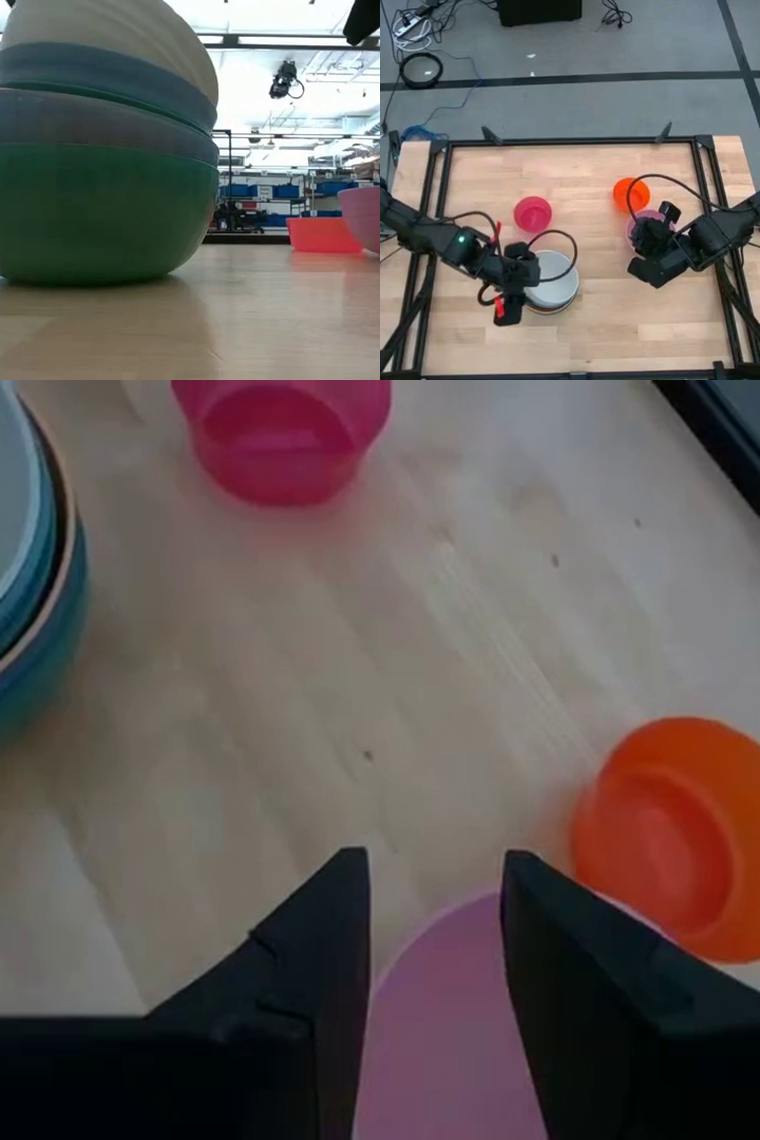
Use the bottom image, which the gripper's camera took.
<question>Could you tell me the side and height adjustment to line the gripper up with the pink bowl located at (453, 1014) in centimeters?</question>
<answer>2.8 cm right, 15.3 cm down.</answer>
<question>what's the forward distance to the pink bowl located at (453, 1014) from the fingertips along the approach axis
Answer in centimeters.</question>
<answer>14.7 cm.</answer>
